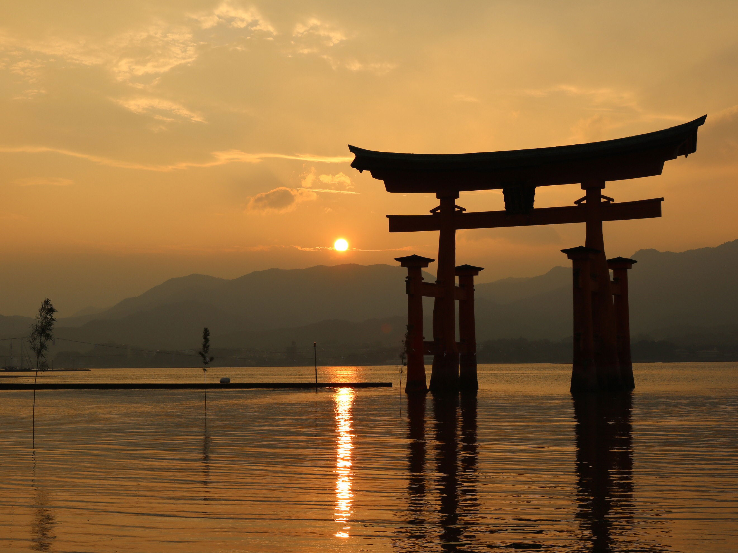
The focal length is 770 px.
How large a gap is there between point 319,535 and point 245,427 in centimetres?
1785

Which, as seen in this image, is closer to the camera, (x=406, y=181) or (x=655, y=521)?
(x=655, y=521)

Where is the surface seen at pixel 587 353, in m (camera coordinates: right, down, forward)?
(12.35, 4.36, 43.72)

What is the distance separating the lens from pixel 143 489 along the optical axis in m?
11.8

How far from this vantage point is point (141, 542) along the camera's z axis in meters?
8.12

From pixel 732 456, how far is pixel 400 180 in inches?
1295

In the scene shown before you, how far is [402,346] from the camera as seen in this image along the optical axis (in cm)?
5453

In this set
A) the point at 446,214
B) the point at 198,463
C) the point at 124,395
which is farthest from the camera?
the point at 124,395

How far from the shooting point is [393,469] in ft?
46.4

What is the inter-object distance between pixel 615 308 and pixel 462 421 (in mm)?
30326

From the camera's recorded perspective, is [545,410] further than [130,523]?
Yes

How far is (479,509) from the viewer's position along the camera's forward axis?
9903mm

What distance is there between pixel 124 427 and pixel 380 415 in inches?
414

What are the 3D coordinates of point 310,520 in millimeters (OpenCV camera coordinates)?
(-706, 2962, 9377)

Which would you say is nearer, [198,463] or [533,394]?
[198,463]

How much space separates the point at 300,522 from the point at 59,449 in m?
11.2

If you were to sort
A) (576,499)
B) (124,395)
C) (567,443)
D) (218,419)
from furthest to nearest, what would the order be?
(124,395), (218,419), (567,443), (576,499)

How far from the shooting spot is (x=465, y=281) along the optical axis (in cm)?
5033

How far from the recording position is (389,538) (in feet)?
27.1

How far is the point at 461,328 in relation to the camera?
167ft

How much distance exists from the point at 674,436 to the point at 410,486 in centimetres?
1170

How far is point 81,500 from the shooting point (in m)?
10.8

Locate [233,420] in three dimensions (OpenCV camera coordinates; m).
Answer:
(-5.23, 5.57, 29.90)
